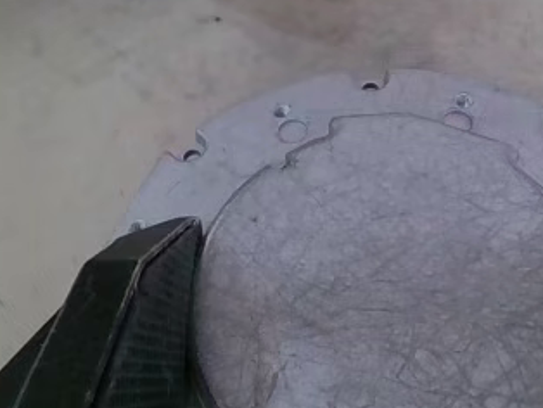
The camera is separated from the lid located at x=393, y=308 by 94 millimeters.
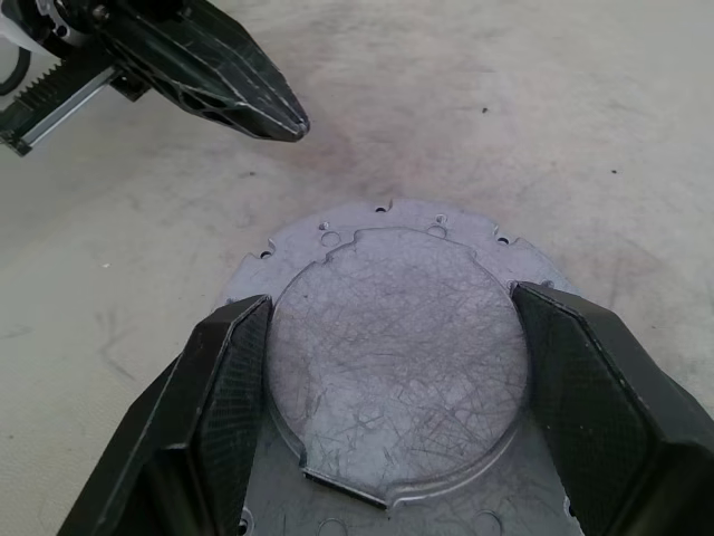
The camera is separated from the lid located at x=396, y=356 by 94 millimeters.
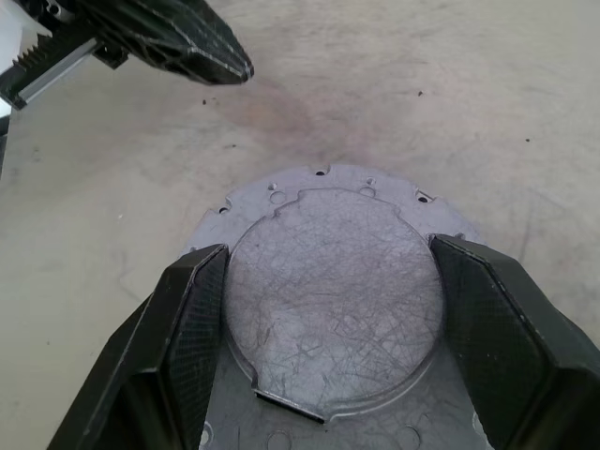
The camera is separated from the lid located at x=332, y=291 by 91 millimeters.
